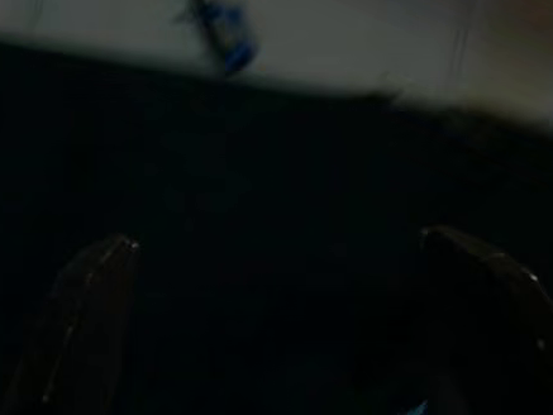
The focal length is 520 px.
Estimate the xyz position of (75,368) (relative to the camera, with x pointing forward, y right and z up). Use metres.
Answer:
(0.074, -0.029, -0.023)

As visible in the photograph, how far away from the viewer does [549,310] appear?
0.081 meters

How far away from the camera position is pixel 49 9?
0.725m

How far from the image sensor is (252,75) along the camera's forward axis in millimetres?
708

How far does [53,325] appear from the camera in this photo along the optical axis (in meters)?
0.074

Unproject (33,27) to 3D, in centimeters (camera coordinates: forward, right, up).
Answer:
(72.4, -35.7, 26.6)

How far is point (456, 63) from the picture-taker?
702 mm

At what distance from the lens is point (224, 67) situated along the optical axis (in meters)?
0.711

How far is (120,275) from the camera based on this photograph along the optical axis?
0.097m

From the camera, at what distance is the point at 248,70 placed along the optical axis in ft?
2.326

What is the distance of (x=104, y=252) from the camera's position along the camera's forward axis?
0.095 metres
